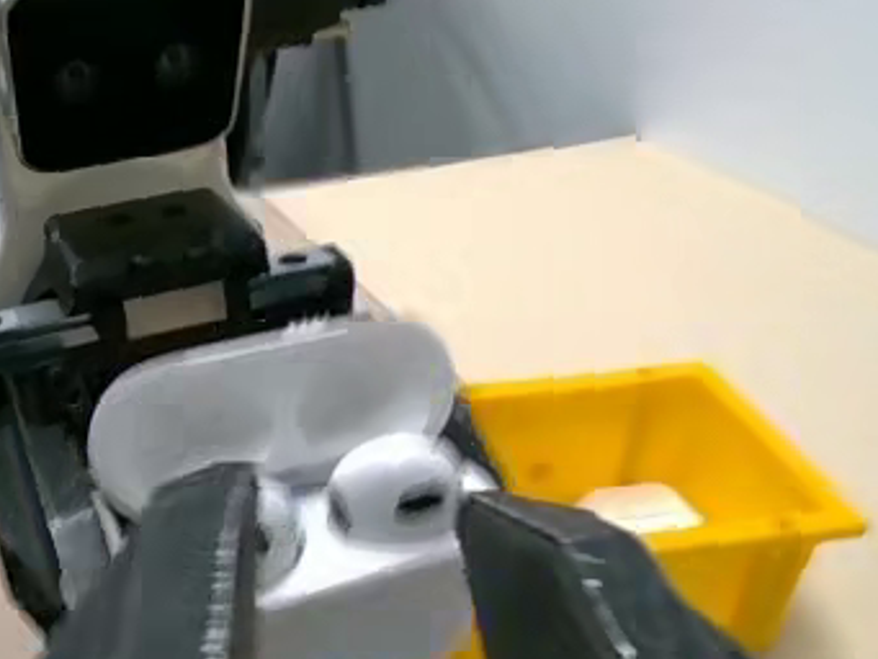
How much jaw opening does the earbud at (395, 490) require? 1.7 cm
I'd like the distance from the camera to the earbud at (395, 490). 13.0 cm
